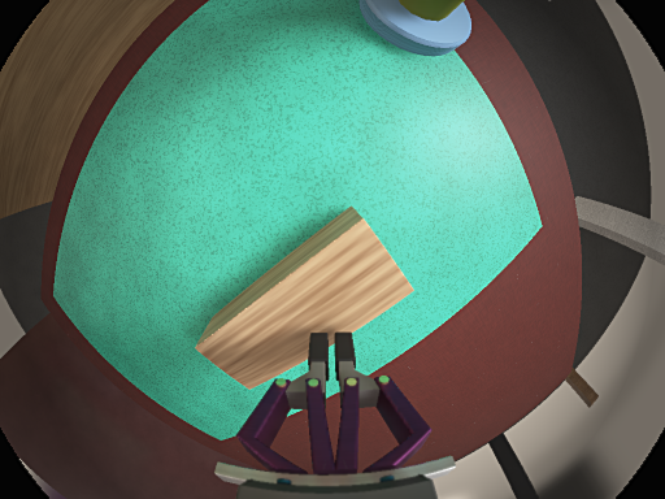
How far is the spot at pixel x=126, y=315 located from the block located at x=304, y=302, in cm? ~22.0 centimeters
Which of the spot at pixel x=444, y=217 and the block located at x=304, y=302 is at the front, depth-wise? Looks like the block located at x=304, y=302.
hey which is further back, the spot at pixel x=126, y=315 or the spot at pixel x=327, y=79 It's the spot at pixel x=126, y=315.
